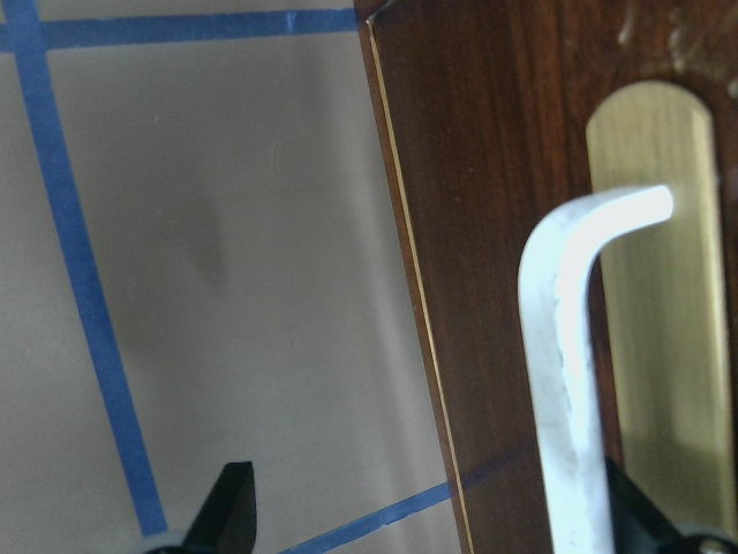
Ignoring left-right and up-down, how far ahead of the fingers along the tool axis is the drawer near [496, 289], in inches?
~1.7 in
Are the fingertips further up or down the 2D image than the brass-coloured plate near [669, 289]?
down
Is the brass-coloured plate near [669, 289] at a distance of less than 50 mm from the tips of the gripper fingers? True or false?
false
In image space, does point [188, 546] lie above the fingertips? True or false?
false
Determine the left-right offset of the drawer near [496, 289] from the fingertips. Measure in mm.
right by 33 mm
